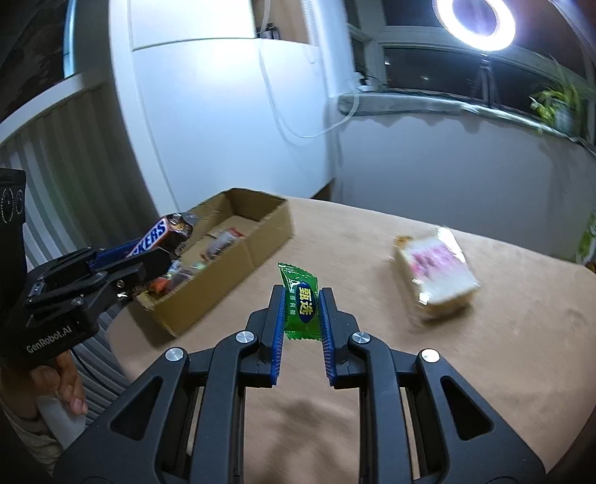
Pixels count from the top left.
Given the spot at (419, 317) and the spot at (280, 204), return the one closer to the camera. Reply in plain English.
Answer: The spot at (419, 317), it seems.
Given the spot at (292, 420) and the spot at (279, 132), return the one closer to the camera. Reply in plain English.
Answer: The spot at (292, 420), it seems.
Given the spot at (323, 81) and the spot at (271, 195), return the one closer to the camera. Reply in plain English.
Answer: The spot at (271, 195), it seems.
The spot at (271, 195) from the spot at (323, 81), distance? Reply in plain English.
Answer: ~0.572 m
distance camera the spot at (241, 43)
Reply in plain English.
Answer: It's 0.368 m away.
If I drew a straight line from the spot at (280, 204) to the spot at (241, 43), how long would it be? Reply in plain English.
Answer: Close to 0.396 m.
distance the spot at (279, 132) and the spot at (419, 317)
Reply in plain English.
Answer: Looks like 0.537 m.
